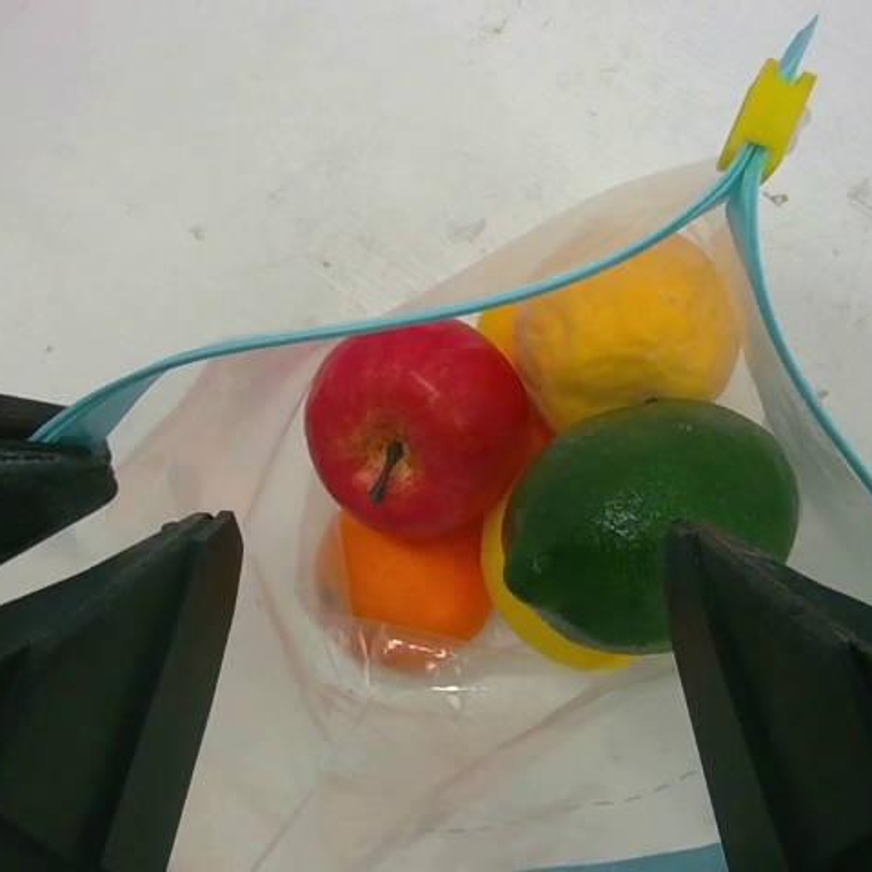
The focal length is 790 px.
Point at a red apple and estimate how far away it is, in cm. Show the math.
Position in the image: (418, 398)
Edge pixels: (308, 451), (526, 411)
Apparent span = √((526 − 308)² + (451 − 411)²) = 222 px
Physical span ≈ 7.2 cm
Depth = focal length × physical span ÷ apparent span = 790 × 7.2 ÷ 222 = 25.6 cm
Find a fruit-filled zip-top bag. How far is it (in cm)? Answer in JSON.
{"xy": [455, 453], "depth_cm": 24.5}
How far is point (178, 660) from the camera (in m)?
0.120
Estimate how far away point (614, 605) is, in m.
0.192
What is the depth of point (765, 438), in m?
0.209
